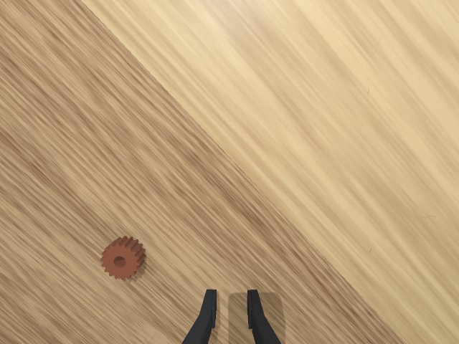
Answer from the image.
For alignment with the gear, the direction of travel is left.
The distance from the camera to the spot at pixel [450, 105] is 0.143 m.
The forward offset of the spot at pixel [184, 251] from the gripper's fingertips along the approach axis is 0.013 m.
Laterally, the spot at pixel [184, 251] lies away from the gripper tips by 0.033 m to the left.
Aligning the claw with the spot at pixel [0, 226] in the end effector's frame takes 0.164 m to the left and 0.042 m up.
Seen from the wrist camera, the spot at pixel [450, 105] sits off the gripper axis vertically, at 0.125 m up.
